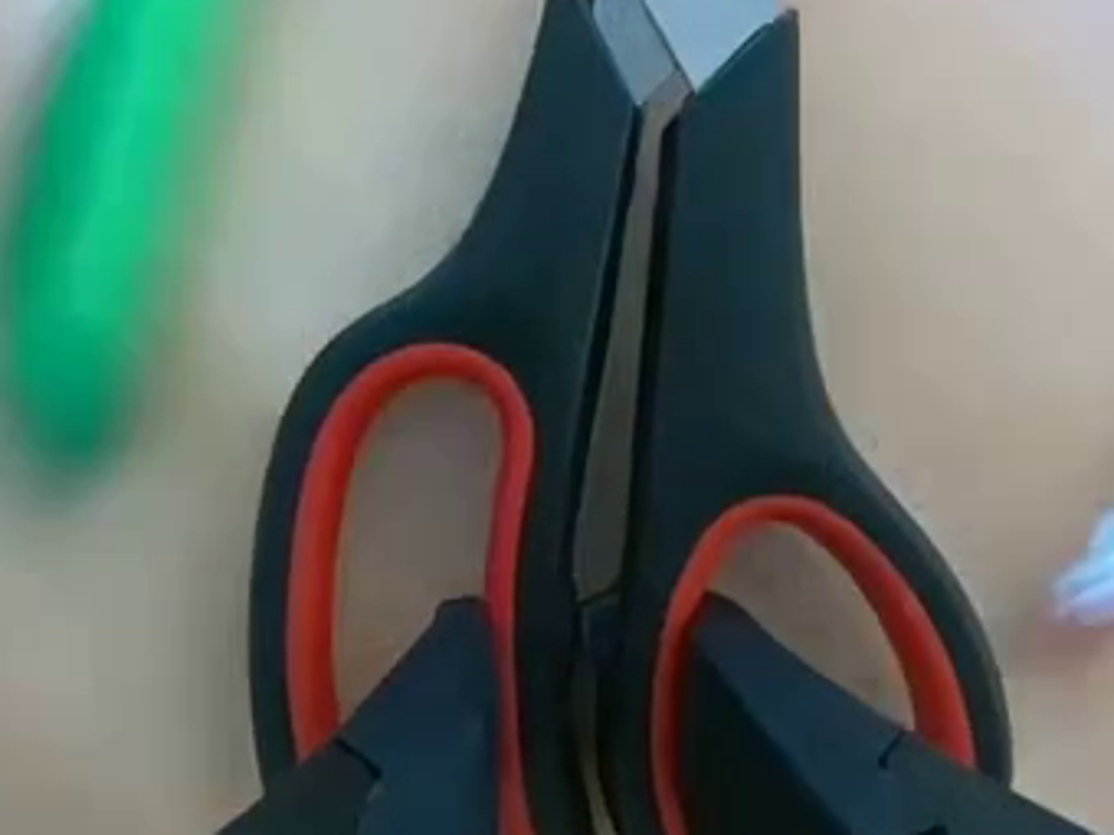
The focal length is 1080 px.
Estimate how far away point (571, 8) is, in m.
0.105
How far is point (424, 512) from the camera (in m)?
0.113
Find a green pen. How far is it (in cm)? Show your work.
Position in the image: (113, 171)
Endpoints: (32, 145), (203, 191)
Span in pixels = √((203 − 32)² + (191 − 145)²) = 177 px
Physical span ≈ 1.9 cm
Distance = focal length × physical span / span in pixels = 1080 × 1.9 / 177 = 11.6 cm
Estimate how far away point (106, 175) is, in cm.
11.4
